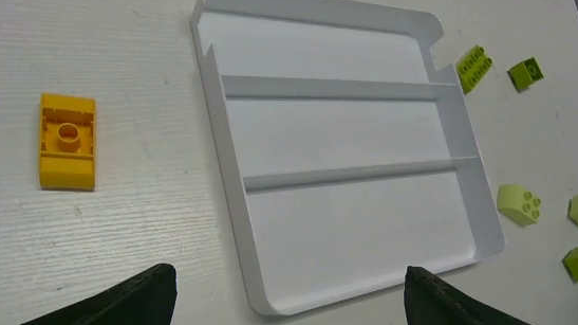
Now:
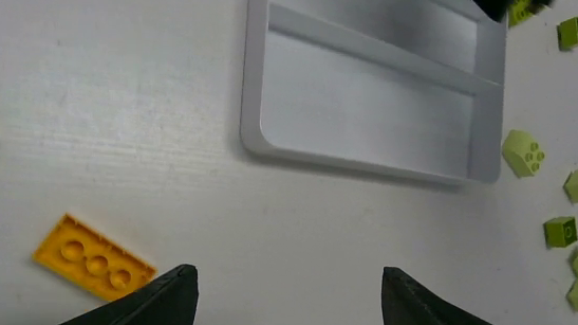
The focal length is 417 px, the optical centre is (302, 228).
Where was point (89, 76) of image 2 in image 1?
hidden
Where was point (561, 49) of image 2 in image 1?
[519, 90]
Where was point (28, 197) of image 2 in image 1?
out of view
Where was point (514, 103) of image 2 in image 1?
[493, 159]
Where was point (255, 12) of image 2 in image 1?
[229, 187]
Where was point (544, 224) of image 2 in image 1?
[563, 261]
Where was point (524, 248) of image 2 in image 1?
[552, 293]
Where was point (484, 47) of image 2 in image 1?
[448, 123]
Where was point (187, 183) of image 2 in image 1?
out of view
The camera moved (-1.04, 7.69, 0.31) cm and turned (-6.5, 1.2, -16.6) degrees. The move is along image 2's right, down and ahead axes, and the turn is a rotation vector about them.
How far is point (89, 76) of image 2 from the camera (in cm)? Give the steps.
Match in image 1: hidden, so can't triangulate
Depth ~ 26.1 cm
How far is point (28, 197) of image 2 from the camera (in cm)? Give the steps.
Match in image 1: out of view, so can't triangulate
Depth ~ 24.6 cm
